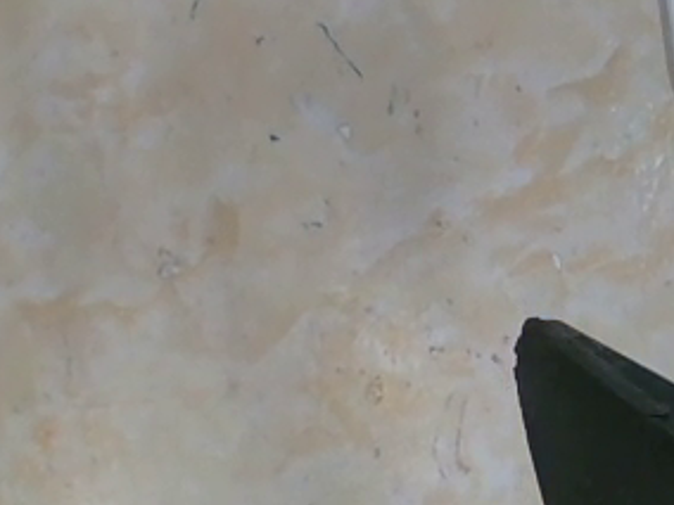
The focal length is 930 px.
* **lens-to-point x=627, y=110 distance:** 0.31 metres.
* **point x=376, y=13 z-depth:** 0.32 metres.
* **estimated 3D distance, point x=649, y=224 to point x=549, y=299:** 0.04 metres.
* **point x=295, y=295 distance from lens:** 0.34 metres.
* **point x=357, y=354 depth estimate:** 0.34 metres.
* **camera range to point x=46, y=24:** 0.35 metres.
